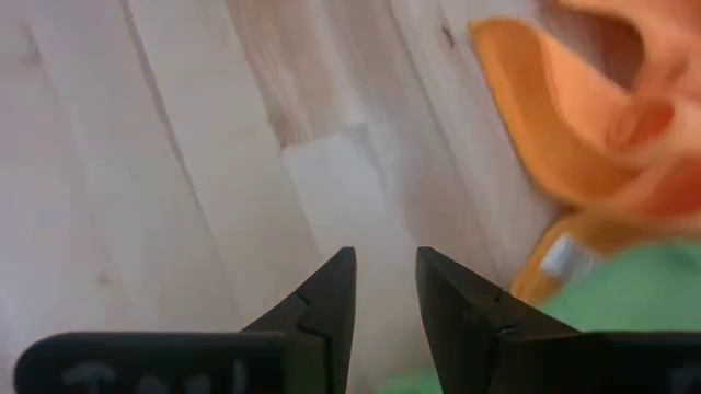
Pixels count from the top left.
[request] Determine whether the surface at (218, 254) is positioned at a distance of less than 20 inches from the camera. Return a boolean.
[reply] true
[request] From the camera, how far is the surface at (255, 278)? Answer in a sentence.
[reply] The depth is 6.4 inches.
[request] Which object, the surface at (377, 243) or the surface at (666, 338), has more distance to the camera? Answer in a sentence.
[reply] That would be the surface at (377, 243).
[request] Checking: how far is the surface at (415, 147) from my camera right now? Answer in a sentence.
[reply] The surface at (415, 147) sits about 7.0 inches away.
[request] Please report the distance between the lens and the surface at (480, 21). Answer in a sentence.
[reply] It's 7.3 inches away.
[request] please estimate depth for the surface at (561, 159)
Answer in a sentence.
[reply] It's 7.0 inches away.
